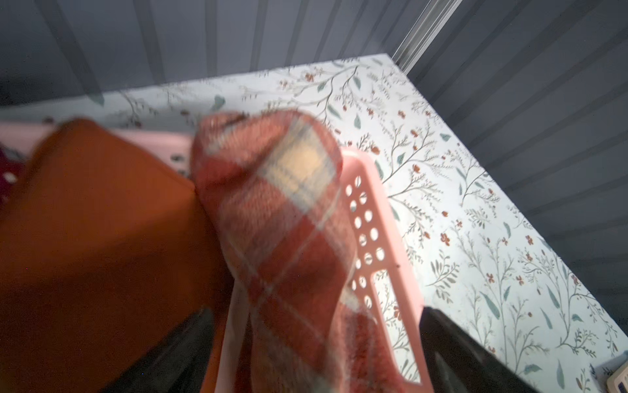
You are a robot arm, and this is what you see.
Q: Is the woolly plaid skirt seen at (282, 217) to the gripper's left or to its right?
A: Left, I think.
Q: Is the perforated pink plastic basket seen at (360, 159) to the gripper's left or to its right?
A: Right, I think.
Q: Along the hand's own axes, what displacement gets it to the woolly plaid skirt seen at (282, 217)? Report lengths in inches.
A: Go 1 in to the left, 1 in up and 1 in forward.
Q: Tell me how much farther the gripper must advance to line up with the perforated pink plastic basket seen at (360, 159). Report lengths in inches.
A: Around 5 in to go.
